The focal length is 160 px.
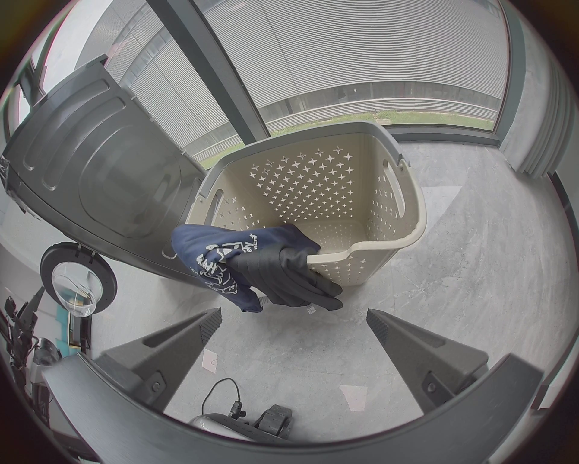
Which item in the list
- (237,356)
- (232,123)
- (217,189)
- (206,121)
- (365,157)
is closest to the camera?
(365,157)

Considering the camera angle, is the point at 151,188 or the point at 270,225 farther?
the point at 270,225

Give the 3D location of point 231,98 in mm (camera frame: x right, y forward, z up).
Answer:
(-231, 480, 524)

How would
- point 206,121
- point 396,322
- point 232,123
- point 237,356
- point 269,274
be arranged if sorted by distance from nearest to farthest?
point 396,322 < point 269,274 < point 237,356 < point 232,123 < point 206,121

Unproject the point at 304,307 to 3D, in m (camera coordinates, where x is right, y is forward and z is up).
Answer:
(0.045, 0.461, -0.239)

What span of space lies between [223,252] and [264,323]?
1.242ft

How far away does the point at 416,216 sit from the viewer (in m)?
0.146

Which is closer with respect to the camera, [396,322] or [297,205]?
[396,322]

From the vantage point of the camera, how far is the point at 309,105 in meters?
0.624

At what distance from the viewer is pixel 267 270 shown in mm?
208

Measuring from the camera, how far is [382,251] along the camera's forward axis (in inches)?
5.98

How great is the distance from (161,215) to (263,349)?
52.1cm

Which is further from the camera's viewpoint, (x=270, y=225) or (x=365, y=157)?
(x=270, y=225)

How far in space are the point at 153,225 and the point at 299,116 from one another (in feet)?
2.565

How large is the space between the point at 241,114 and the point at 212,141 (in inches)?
15.36

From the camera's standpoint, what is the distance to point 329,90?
21.58 inches

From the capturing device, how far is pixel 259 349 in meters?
0.440

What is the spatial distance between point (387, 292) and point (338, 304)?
17.8cm

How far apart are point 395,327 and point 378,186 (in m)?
0.298

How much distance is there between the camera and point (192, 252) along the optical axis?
21.3 centimetres

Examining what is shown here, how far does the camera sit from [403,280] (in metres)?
0.396

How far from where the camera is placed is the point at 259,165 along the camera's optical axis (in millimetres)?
366

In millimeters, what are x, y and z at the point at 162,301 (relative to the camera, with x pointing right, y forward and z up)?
(-715, 683, -391)
